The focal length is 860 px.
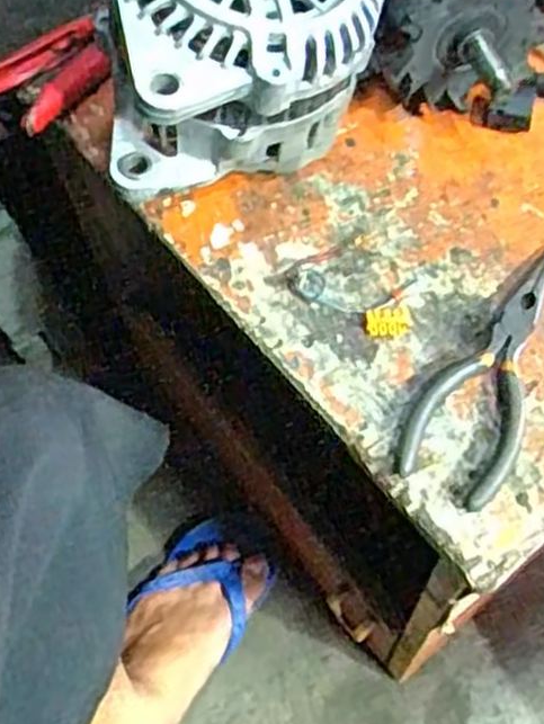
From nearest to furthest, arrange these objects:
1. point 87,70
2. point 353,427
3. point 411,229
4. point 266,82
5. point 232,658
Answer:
point 266,82
point 353,427
point 411,229
point 87,70
point 232,658

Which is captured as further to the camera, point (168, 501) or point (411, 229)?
point (168, 501)

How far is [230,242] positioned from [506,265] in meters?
0.15

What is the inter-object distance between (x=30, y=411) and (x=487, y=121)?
1.022 feet

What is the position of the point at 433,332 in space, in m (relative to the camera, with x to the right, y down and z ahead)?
(0.085, -0.016, 0.456)

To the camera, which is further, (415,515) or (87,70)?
(87,70)

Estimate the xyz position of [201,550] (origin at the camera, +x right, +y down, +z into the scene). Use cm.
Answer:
(-7.1, 18.7, 88.6)

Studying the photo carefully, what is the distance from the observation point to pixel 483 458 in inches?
16.66

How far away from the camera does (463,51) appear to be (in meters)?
0.46

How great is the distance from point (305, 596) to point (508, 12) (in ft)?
1.97

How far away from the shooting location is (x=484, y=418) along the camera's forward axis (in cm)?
43.4

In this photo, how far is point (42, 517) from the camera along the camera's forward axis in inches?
16.41

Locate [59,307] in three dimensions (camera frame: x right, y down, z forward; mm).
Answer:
(-196, -51, 799)

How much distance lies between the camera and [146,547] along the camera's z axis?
0.92 m

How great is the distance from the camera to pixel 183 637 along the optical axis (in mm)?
810

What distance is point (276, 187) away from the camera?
19.77 inches

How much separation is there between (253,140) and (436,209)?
11.7cm

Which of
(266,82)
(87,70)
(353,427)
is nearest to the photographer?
(266,82)

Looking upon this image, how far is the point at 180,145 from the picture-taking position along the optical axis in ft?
1.48

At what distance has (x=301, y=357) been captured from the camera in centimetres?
45.4

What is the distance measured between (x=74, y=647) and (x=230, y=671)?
35.9cm

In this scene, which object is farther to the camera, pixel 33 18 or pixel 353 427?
pixel 33 18

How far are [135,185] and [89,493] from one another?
0.17 m
